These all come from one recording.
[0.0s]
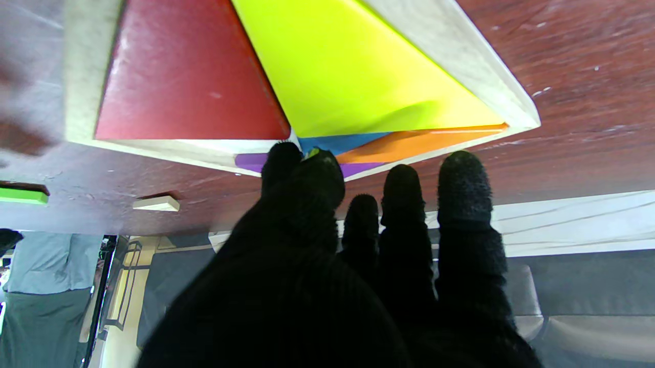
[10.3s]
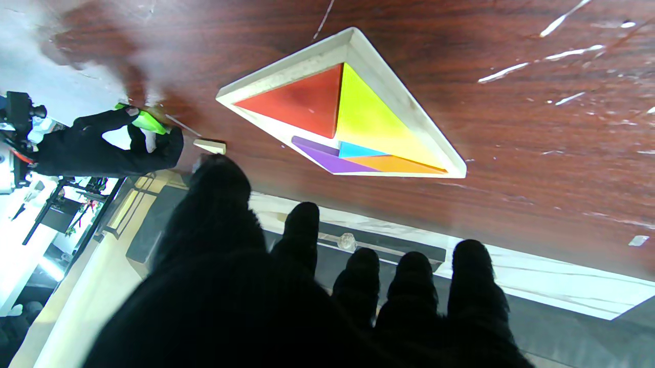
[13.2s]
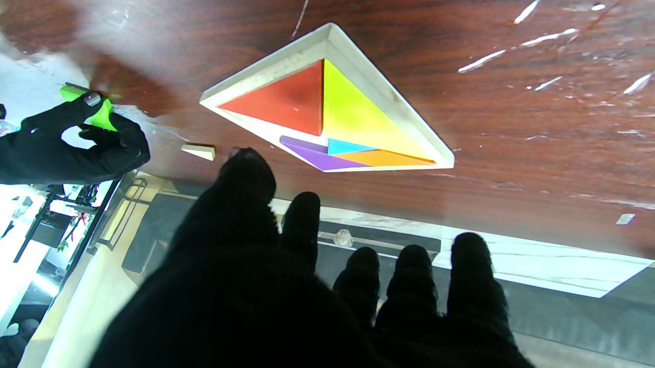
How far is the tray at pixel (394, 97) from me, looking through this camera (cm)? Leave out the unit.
17.4
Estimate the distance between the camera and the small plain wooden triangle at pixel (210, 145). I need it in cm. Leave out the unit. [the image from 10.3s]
37.7
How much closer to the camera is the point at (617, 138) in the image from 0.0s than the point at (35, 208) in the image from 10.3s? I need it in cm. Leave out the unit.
250.3
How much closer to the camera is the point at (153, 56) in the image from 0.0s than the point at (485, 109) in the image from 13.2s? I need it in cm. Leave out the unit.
8.3
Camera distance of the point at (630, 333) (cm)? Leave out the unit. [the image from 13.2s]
41.3
